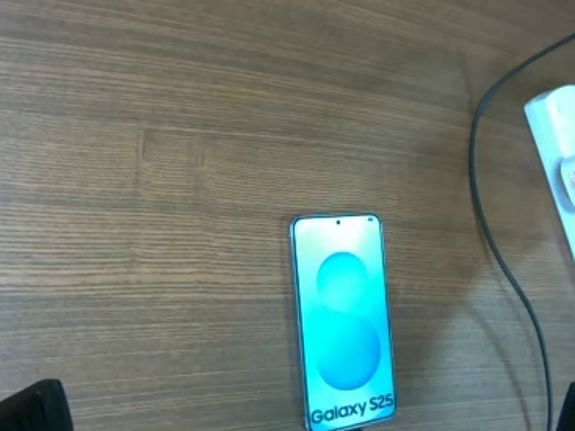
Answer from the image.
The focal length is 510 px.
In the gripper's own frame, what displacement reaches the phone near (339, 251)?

12 mm to the right, 100 mm down, 240 mm forward

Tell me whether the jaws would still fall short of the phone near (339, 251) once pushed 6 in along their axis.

yes

